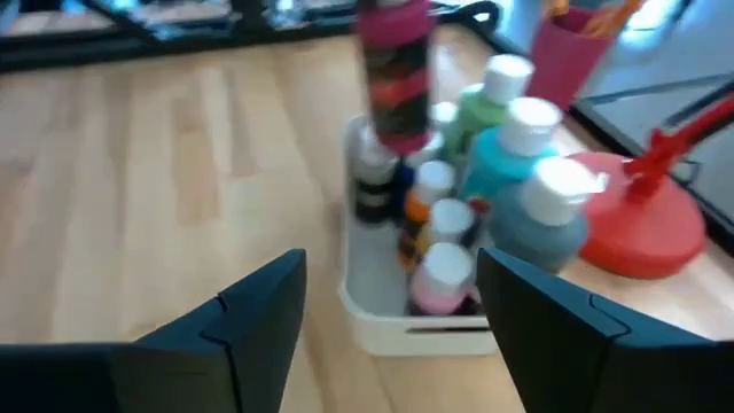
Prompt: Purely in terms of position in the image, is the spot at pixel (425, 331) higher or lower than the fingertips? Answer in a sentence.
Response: The spot at pixel (425, 331) is lower in the image.

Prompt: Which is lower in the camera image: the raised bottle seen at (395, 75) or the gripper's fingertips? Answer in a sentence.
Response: The gripper's fingertips are lower in the camera image.

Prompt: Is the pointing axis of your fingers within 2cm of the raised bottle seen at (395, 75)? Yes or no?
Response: No

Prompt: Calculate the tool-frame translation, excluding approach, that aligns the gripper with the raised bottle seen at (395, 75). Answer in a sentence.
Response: It's 0.3cm to the right and 5.0cm up in the gripper's frame.

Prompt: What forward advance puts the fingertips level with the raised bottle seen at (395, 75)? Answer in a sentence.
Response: Along where the gripper points, the separation between its tips and the raised bottle seen at (395, 75) is 8.9cm.

